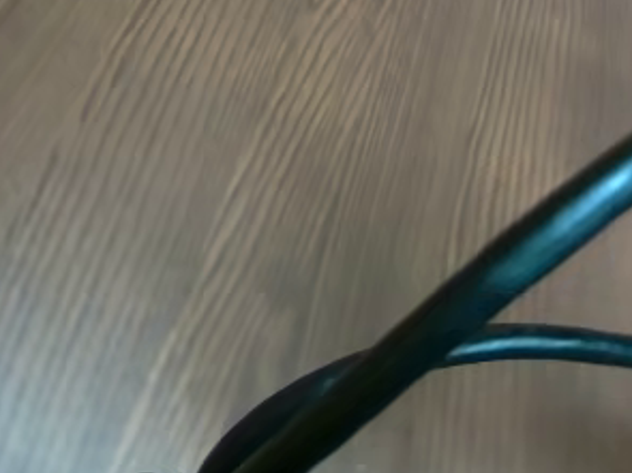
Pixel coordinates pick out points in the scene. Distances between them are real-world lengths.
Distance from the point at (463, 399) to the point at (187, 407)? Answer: About 19cm.
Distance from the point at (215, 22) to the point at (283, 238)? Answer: About 20cm.
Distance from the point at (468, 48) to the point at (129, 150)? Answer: About 33cm.
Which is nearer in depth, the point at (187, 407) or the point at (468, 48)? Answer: I'd say the point at (187, 407).
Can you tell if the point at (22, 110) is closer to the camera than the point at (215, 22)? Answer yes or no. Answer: Yes.
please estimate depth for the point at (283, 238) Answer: I'd estimate 49cm.
